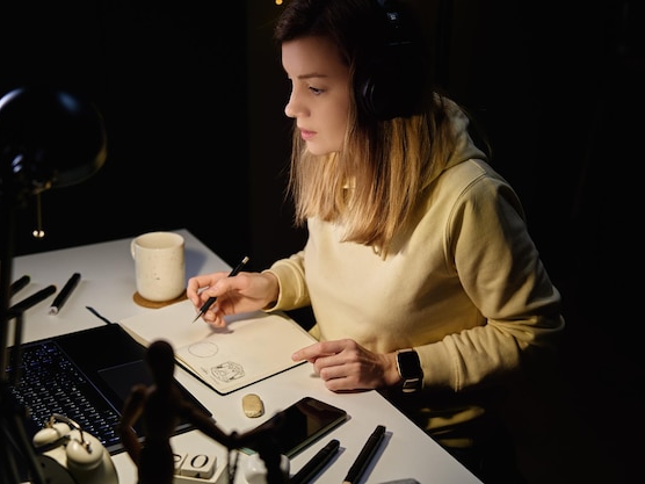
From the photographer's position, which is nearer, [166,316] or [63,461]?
[63,461]

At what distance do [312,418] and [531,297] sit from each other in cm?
43

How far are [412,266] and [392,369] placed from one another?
184 millimetres

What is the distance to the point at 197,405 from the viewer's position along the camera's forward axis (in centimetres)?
110

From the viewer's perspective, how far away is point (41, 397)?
108cm

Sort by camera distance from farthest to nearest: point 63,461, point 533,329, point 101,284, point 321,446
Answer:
point 101,284, point 533,329, point 321,446, point 63,461

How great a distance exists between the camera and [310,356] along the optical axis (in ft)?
3.78

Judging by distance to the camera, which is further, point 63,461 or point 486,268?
point 486,268

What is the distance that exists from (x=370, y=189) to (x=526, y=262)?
0.95 ft

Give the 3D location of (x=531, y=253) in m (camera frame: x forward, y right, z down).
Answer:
(1.19, 0.35, 0.02)

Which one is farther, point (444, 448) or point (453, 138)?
point (453, 138)

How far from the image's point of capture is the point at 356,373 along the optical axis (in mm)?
1126

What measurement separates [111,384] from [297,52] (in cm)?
61

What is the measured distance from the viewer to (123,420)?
2.35 ft

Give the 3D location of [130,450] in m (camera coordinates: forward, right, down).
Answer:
(0.76, -0.21, 0.22)

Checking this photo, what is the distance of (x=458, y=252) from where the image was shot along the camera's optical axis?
1190 millimetres

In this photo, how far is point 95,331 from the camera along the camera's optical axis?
1310 millimetres

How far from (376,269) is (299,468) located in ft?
1.40

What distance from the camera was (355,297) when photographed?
1.31m

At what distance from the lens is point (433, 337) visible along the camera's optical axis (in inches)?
50.8

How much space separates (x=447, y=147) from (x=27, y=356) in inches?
31.3

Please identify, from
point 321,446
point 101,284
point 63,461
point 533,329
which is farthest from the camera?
point 101,284

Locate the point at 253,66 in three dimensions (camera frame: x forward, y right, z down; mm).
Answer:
(2072, -201, -510)
